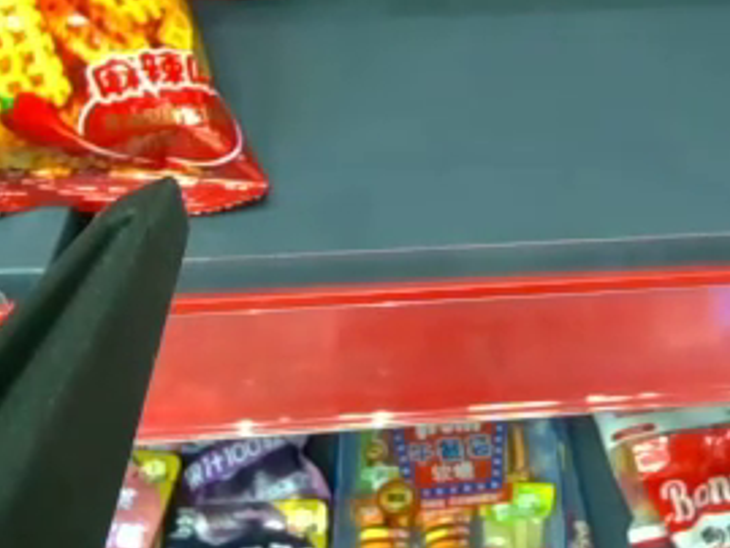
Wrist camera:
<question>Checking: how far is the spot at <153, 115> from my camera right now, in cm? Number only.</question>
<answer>25.5</answer>
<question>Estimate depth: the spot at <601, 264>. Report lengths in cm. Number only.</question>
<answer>24.1</answer>
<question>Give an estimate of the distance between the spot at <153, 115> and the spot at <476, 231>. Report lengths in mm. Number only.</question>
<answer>96</answer>
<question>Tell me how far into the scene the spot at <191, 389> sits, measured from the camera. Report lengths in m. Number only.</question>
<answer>0.250</answer>
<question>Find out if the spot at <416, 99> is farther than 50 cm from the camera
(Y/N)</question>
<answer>N</answer>
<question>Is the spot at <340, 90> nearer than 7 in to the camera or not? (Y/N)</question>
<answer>N</answer>
